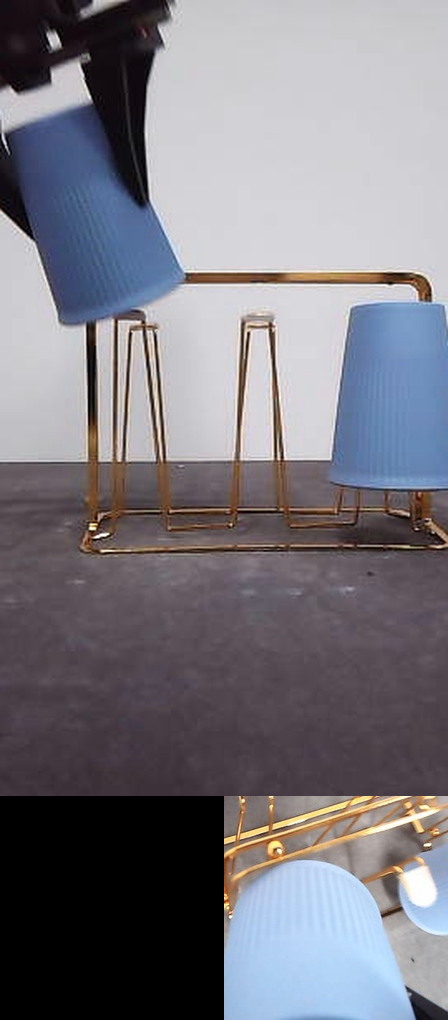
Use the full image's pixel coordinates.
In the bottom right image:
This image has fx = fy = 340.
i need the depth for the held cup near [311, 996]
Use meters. 0.075 meters.
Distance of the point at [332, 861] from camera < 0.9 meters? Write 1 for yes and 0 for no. 1
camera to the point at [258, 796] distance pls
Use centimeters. 35.2 centimeters.
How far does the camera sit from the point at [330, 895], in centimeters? 11.0 centimeters.
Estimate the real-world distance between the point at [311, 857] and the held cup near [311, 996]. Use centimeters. 29.6 centimeters.
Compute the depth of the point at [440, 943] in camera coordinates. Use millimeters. 388 millimeters.
